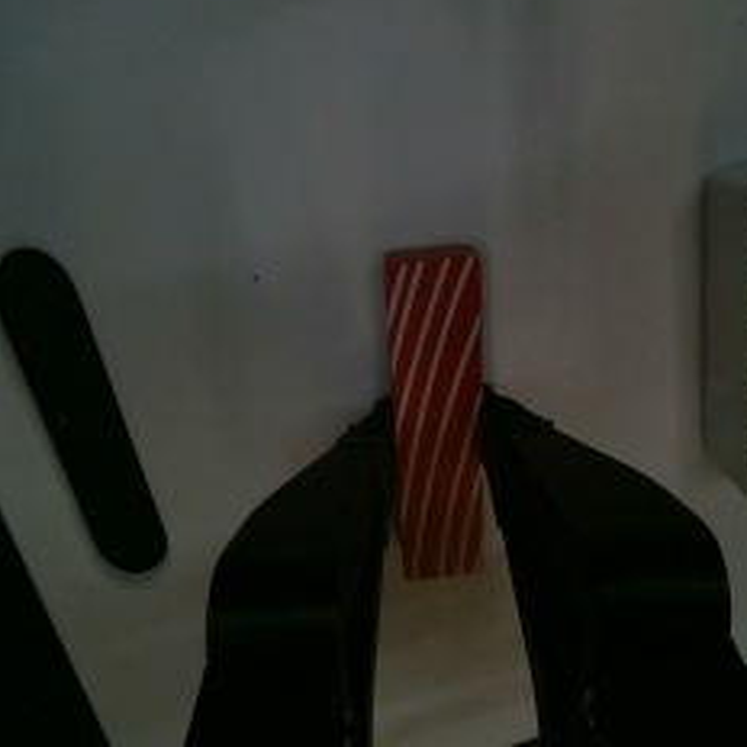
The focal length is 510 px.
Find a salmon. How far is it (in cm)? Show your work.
Location: (439, 407)
Endpoints: (397, 412), (478, 412)
Size in the image = 478 - 397 = 81 px
Physical size ≈ 2.0 cm
Depth = focal length · physical size / size in the image = 510 · 2.0 / 81 = 12.6 cm
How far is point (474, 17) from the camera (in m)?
0.119
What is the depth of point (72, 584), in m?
0.148
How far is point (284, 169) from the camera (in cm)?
12.5
